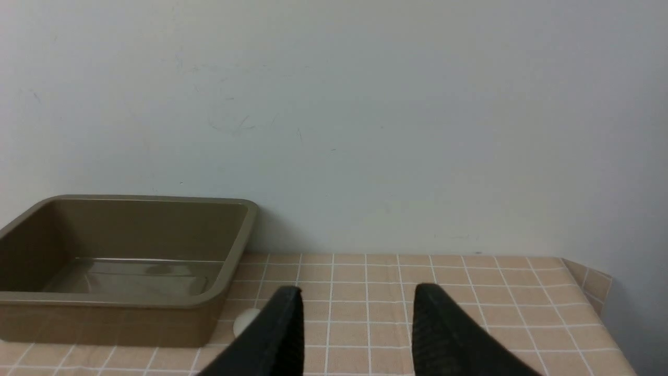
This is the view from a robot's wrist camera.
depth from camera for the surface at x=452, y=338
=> 3.5 in
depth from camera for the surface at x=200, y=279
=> 25.5 in
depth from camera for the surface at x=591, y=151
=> 25.2 in
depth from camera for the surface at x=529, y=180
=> 25.9 in
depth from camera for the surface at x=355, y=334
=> 22.1 in
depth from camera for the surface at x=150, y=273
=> 25.9 in
